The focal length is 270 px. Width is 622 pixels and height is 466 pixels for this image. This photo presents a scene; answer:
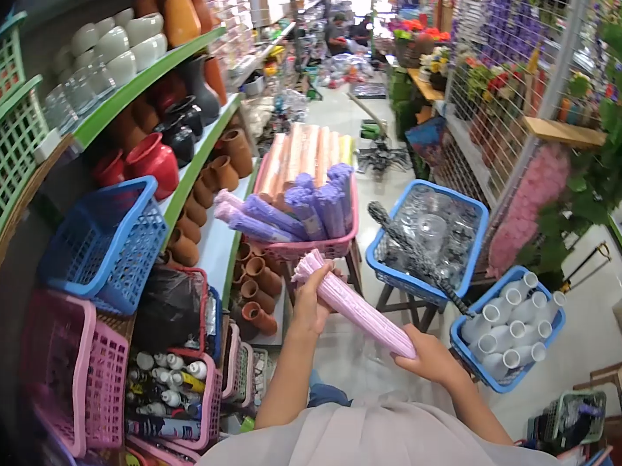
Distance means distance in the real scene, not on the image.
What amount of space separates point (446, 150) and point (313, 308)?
142.8 cm

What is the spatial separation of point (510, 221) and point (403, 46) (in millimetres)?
1852

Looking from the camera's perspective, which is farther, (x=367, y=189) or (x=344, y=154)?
(x=367, y=189)

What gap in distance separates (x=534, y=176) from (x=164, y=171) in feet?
3.613

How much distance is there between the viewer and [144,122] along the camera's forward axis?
28.41 inches

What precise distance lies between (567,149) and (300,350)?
0.872 m

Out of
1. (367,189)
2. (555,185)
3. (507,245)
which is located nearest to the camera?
(555,185)

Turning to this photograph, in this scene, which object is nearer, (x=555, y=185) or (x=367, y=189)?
(x=555, y=185)

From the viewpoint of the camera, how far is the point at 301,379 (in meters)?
0.390

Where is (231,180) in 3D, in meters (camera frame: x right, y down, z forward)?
(-0.384, -0.240, 1.214)

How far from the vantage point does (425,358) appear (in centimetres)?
38.2

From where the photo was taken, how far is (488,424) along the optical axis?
0.896 feet

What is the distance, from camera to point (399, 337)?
0.409 m

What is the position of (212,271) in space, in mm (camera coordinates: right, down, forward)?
(-391, 152, 999)

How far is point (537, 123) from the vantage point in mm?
473

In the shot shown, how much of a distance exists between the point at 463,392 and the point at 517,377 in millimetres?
504

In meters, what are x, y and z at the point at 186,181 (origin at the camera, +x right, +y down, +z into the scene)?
(-0.381, -0.148, 0.739)

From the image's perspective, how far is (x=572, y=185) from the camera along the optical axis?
48.6cm

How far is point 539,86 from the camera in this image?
0.506m

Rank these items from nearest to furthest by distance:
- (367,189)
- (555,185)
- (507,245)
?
1. (555,185)
2. (507,245)
3. (367,189)

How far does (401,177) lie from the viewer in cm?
198.8

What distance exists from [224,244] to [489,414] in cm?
101.3

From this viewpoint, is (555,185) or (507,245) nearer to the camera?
(555,185)
